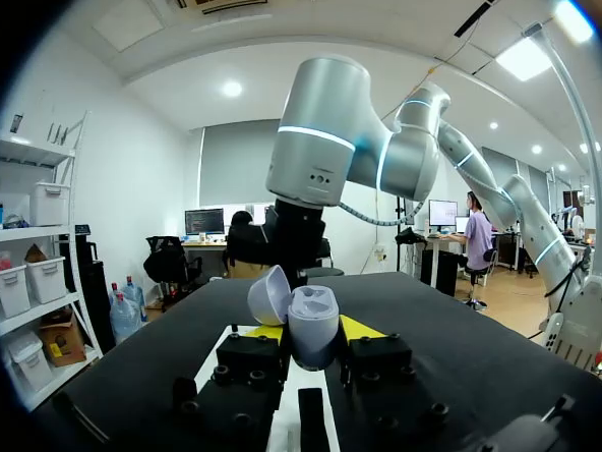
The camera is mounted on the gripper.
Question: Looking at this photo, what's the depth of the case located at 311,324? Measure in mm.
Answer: 92 mm

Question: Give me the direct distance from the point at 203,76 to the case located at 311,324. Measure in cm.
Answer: 246.9 cm

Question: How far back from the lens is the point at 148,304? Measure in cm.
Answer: 197.7 cm

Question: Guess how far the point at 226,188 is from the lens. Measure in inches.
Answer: 113.7 in

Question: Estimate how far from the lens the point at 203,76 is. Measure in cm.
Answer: 166.2 cm

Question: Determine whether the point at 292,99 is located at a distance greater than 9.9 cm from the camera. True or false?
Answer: true

